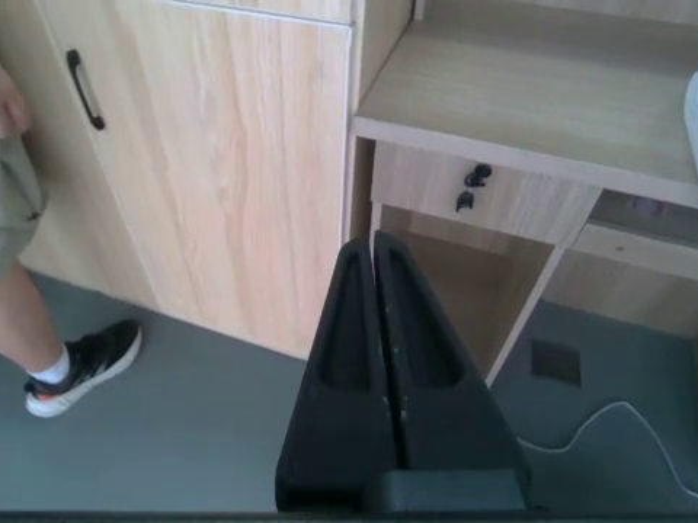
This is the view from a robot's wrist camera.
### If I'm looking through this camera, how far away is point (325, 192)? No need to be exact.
Roughly 64 cm

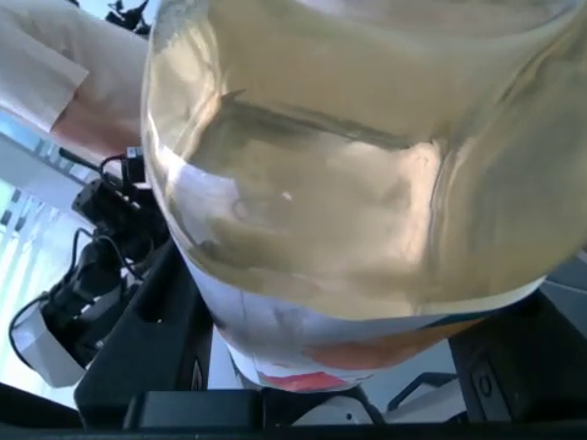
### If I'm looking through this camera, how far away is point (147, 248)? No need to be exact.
Roughly 53 cm

